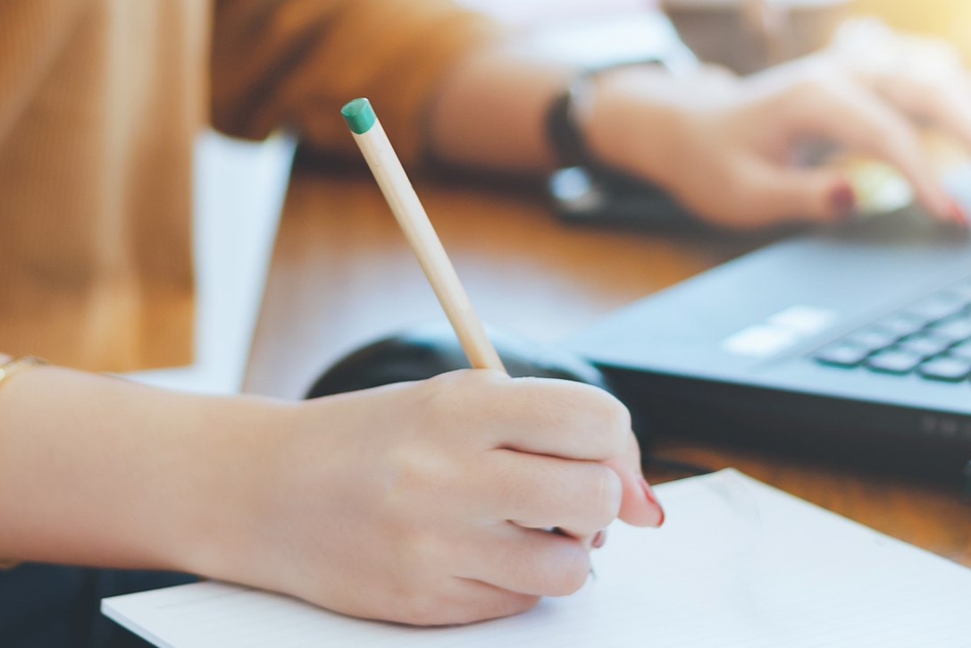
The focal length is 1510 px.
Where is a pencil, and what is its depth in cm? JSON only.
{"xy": [419, 233], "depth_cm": 38.1}
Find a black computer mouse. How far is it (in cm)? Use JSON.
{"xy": [445, 357], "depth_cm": 45.9}
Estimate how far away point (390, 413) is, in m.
0.384
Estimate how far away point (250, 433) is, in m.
0.404
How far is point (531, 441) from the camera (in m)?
0.369
